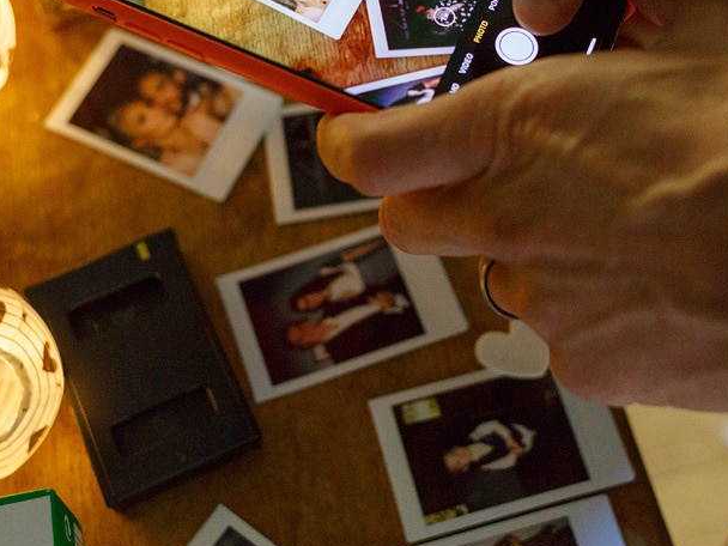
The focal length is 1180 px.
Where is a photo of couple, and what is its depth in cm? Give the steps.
Location: (335, 311)
Endpoints: (237, 331), (450, 289)
Apparent size = √((450 − 237)² + (331 − 289)²) = 217 px
Physical size ≈ 7.1 cm
Distance from the camera = focal length × physical size ÷ apparent size = 1180 × 7.1 ÷ 217 = 38.6 cm
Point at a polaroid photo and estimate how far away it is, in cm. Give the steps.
Location: (493, 449)
Endpoints: (384, 454), (623, 443)
Apparent size = √((623 − 384)² + (454 − 443)²) = 239 px
Physical size ≈ 7.3 cm
Distance from the camera = focal length × physical size ÷ apparent size = 1180 × 7.3 ÷ 239 = 36.0 cm
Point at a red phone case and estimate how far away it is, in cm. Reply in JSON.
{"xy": [188, 36], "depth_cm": 34.6}
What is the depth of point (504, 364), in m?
0.37
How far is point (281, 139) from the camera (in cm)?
41.6
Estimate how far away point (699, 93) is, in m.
0.28
